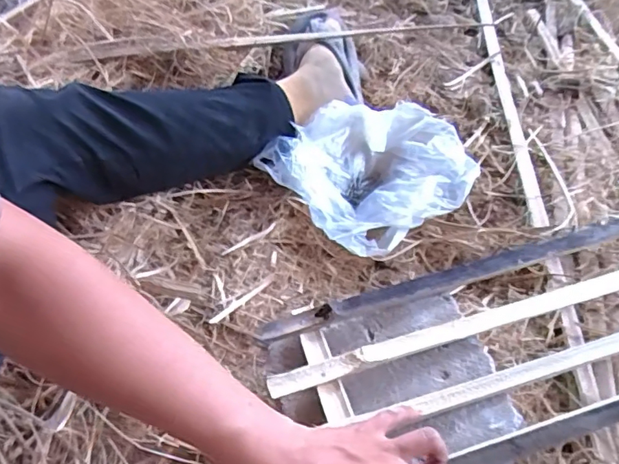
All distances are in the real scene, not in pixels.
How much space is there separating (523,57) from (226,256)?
0.587 meters

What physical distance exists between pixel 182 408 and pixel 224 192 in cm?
43.2

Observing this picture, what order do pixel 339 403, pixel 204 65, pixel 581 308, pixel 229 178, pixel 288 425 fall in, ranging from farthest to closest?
1. pixel 229 178
2. pixel 204 65
3. pixel 581 308
4. pixel 339 403
5. pixel 288 425

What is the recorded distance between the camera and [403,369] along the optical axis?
1.651 ft

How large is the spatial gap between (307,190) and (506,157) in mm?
289

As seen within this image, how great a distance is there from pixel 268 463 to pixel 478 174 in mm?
522

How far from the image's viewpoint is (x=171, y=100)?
62.9cm

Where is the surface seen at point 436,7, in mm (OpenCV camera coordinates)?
(237, -418, 959)

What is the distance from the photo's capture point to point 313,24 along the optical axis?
0.805 metres

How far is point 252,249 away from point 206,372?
1.113 ft

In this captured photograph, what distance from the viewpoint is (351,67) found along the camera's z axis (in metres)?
0.838

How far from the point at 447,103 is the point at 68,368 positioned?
693mm

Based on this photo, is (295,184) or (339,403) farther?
(295,184)

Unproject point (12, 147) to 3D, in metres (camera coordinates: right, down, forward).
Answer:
(-0.287, -0.082, 0.499)

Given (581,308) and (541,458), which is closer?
(541,458)

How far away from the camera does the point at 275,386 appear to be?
1.608 ft

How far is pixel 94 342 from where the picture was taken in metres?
0.327

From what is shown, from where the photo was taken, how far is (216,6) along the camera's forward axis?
0.779 m

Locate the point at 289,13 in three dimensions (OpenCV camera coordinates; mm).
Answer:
(-35, -379, 895)

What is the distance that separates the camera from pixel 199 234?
705 millimetres

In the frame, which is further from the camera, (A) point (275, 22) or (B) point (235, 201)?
(A) point (275, 22)

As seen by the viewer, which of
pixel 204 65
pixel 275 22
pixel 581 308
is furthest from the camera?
pixel 275 22

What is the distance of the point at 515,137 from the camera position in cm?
76.4
